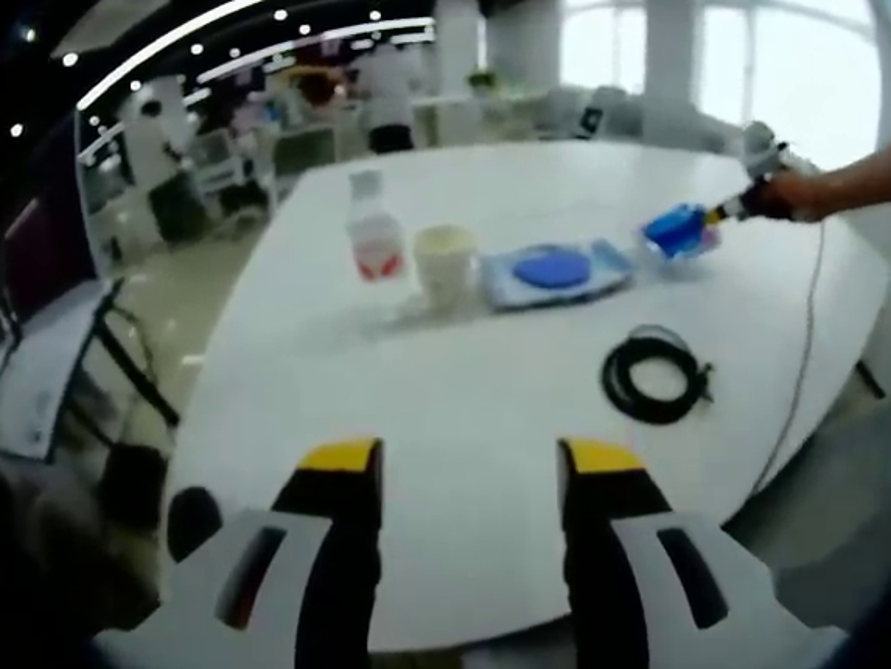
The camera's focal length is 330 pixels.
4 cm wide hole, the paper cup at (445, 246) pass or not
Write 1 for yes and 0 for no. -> 0
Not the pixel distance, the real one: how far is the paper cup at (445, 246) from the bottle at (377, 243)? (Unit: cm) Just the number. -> 7.9
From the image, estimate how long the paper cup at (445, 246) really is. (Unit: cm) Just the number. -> 9.7
